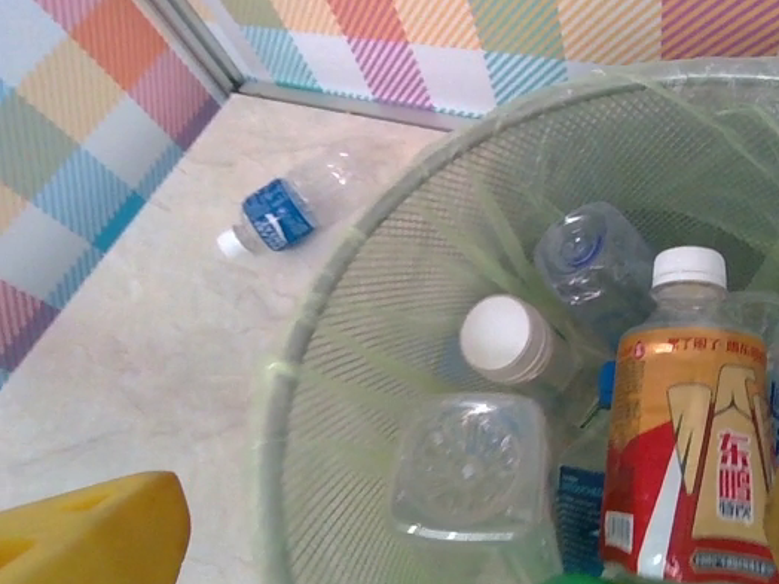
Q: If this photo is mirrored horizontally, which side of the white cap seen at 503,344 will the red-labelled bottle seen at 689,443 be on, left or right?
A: left
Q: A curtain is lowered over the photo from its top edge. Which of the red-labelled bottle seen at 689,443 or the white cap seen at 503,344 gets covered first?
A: the white cap
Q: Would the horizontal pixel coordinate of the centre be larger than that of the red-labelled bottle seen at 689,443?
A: no
